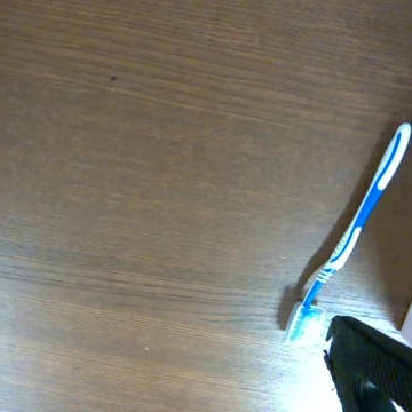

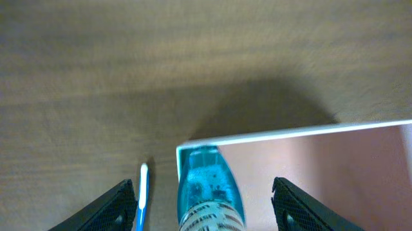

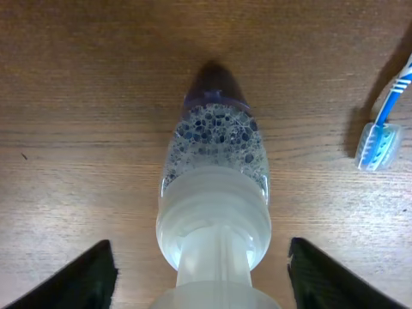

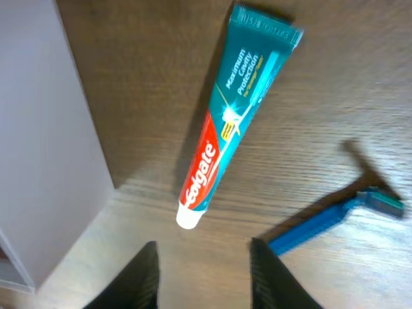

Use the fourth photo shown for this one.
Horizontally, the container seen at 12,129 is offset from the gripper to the left.
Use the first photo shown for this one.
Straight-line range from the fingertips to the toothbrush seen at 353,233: 24.3 cm.
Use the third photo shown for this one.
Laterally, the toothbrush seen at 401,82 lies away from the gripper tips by 13.2 cm right.
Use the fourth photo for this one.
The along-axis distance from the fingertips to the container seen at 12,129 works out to 5.6 cm.
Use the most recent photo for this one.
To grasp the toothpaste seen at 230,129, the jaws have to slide right.
